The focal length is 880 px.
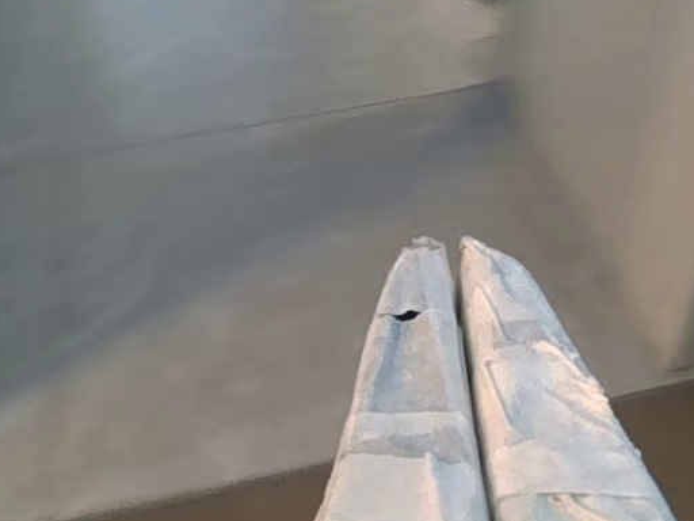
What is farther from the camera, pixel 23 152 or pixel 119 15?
pixel 119 15

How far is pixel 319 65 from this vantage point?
1.460 metres

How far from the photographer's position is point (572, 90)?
3.535 feet

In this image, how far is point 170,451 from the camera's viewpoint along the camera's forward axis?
3.019 feet

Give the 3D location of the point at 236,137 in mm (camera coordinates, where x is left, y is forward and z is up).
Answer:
(163, 1326, 179)

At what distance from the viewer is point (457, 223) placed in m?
1.156

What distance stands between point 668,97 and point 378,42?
73.7 centimetres

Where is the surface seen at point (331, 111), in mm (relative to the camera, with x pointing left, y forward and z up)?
(23, 1360, 223)

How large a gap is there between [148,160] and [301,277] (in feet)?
1.129

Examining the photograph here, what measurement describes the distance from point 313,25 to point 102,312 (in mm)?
715

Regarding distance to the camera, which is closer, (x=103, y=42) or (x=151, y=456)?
(x=151, y=456)

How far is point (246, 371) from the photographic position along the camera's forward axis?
3.256 ft

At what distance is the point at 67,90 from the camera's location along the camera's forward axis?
1449mm

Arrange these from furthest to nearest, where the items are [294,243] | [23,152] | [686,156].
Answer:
[23,152] > [294,243] > [686,156]

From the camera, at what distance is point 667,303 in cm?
92.2

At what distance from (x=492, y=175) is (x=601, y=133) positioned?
22.6 cm

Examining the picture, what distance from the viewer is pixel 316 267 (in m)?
1.109

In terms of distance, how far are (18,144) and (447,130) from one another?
0.642 metres

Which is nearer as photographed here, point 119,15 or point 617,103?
point 617,103

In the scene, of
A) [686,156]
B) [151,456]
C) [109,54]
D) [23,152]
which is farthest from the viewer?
[109,54]

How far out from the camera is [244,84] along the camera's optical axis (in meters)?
1.432

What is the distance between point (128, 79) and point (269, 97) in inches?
9.57

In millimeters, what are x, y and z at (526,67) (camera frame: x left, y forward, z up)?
(-249, 1234, 266)
